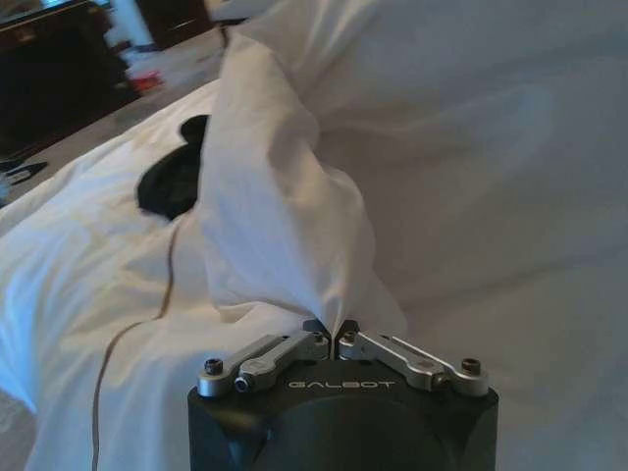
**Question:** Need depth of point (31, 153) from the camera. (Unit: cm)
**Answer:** 271.9

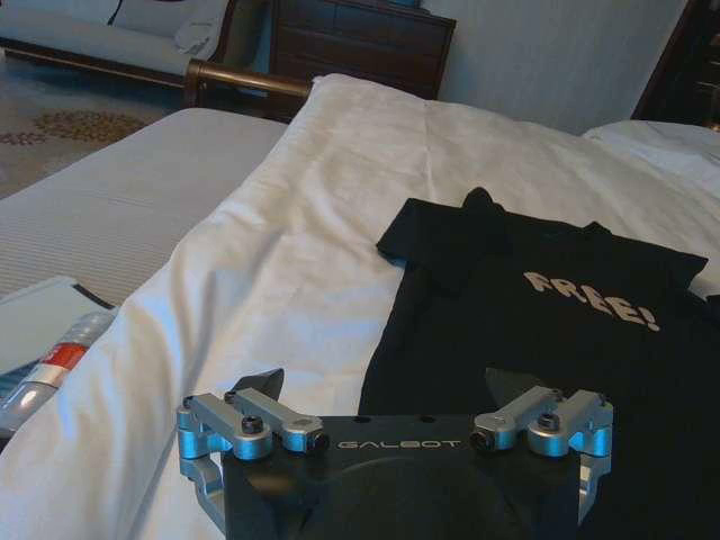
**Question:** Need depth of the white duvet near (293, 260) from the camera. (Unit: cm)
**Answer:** 48.9

